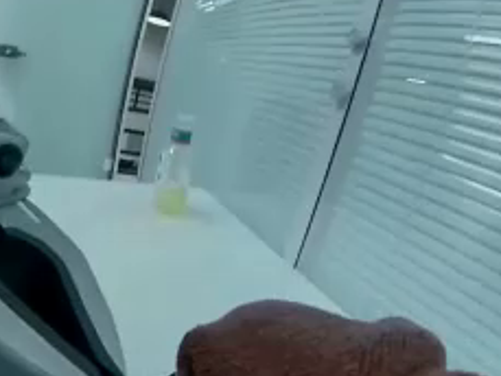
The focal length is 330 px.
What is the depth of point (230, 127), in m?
0.783
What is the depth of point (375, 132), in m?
0.472
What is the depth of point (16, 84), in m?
1.437
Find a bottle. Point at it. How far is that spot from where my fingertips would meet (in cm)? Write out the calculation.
Where the fingertips would meet: pixel (254, 363), depth ≈ 10.7 cm
Bottle: pixel (176, 165), depth ≈ 59.5 cm
Ahead = object depth - fingertip depth = 59.5 - 10.7 = 48.8 cm
Right of the fingertips ≈ -17.6 cm
Down from the fingertips ≈ -13.3 cm
Straight-line distance = sqrt(ahead^2 + right^2 + down^2) = sqrt(48.8^2 + (-17.6)^2 + (-13.3)^2) = 53.6 cm
